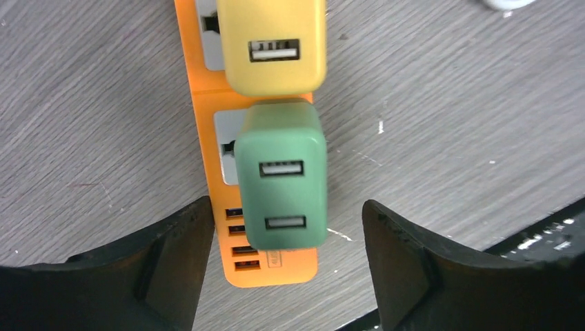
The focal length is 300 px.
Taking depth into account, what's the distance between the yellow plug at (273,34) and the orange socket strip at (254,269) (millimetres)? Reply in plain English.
The straight-line distance between the yellow plug at (273,34) and the orange socket strip at (254,269) is 117 mm.

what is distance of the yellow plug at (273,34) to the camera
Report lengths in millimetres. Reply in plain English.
Seen from the camera, the yellow plug at (273,34) lies at a depth of 71 mm.

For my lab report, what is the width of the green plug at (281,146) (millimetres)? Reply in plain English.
To fit around the green plug at (281,146), the fingers should spread 25 mm.

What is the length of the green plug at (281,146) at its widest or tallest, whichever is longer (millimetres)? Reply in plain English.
The estimated length of the green plug at (281,146) is 48 mm.

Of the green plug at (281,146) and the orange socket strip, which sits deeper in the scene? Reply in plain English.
Of the two, the green plug at (281,146) and the orange socket strip, the farther is the orange socket strip.

